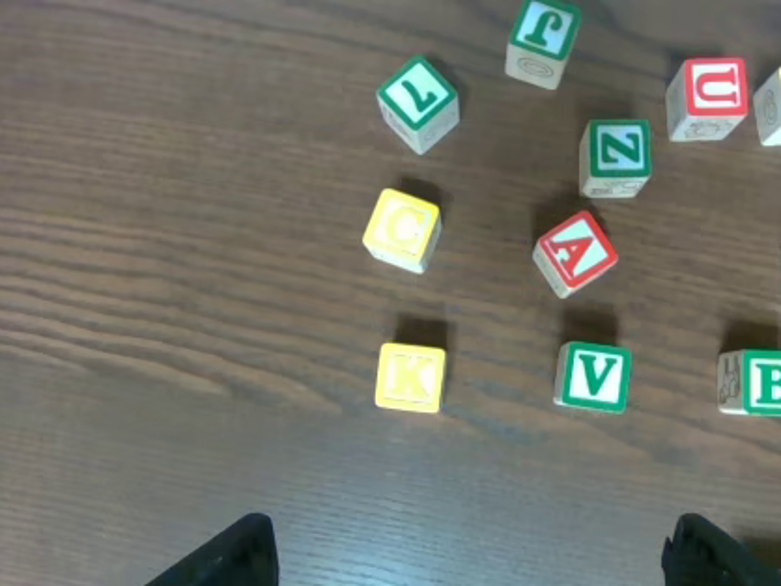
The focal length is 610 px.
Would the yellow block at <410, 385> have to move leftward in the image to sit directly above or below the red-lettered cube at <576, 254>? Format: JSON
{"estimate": "no"}
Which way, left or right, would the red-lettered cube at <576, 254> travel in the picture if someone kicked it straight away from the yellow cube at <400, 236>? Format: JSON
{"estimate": "right"}
